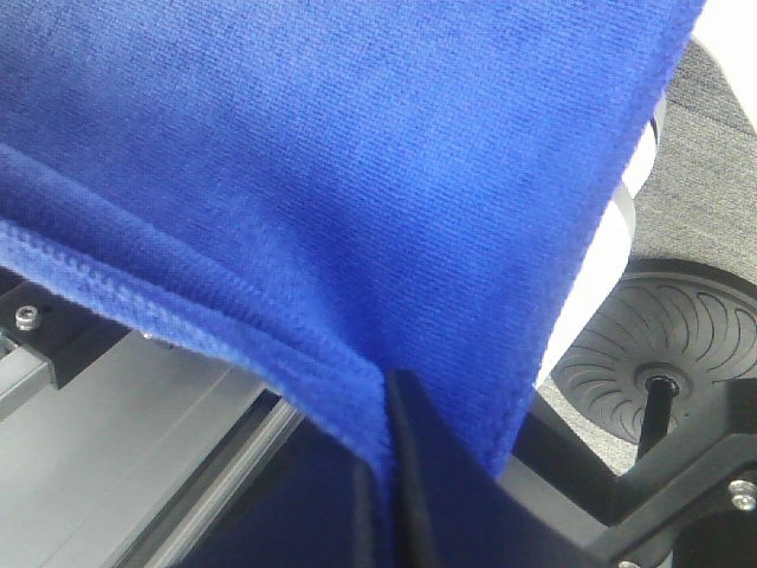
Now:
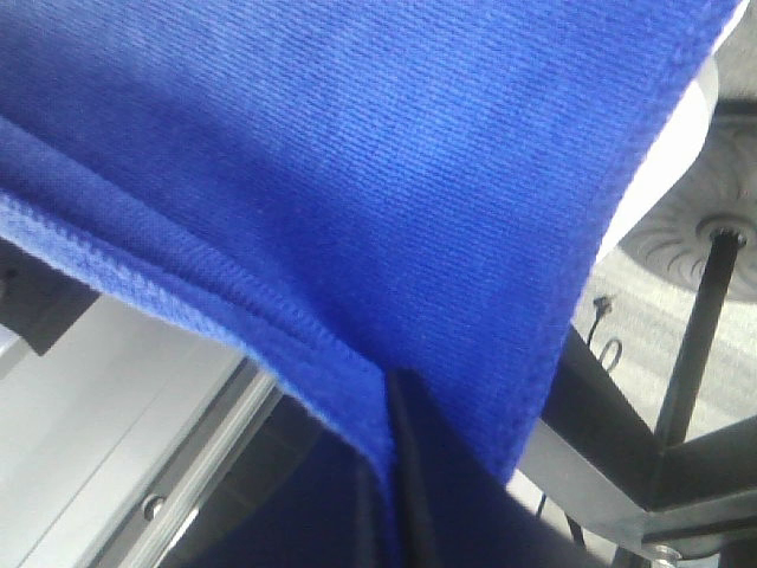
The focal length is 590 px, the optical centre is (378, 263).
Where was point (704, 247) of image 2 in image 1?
[641, 397]
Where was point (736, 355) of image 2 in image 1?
hidden
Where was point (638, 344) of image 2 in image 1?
hidden
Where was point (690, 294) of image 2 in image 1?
[632, 447]
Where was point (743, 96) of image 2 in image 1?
[659, 256]
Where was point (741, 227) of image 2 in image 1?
[672, 376]
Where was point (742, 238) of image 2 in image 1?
[675, 386]
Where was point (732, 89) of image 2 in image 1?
[649, 249]
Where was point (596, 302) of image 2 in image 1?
hidden
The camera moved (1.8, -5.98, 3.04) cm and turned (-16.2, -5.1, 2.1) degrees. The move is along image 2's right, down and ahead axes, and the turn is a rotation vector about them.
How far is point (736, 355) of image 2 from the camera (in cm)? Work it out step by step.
Match in image 1: hidden, so can't triangulate
Depth by eye: about 139.0 cm
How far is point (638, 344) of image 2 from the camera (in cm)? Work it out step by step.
Match in image 1: hidden, so can't triangulate
Depth by eye: about 149.6 cm
